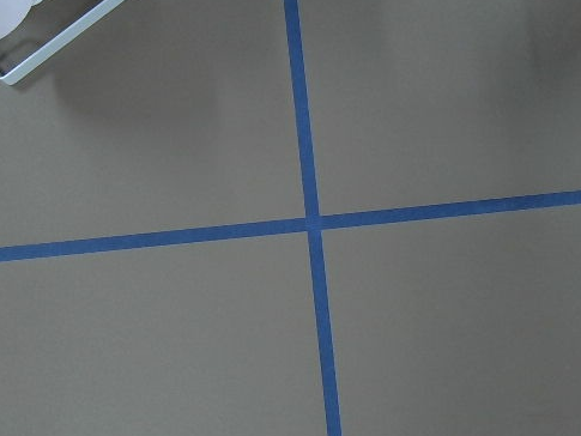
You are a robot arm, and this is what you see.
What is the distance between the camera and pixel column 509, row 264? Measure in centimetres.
About 39.6 cm
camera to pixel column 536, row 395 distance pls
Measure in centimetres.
About 39.1 cm
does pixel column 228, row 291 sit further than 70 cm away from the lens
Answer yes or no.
No
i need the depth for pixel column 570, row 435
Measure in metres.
About 0.389 m
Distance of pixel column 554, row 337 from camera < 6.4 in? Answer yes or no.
No
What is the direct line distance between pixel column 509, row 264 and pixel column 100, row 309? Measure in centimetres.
About 29.4 cm
